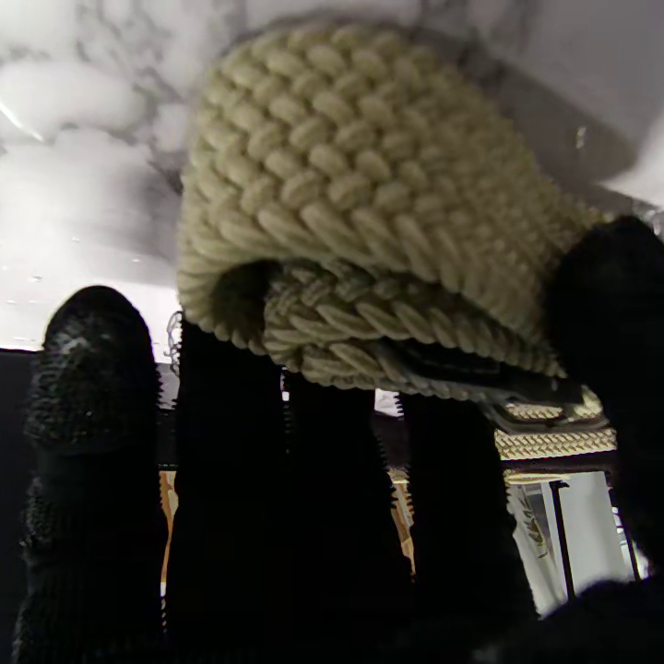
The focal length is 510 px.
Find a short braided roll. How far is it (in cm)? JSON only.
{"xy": [378, 227], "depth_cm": 6.1}
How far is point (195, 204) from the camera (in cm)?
7.2
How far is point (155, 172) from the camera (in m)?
0.090
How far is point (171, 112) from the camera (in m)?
0.078
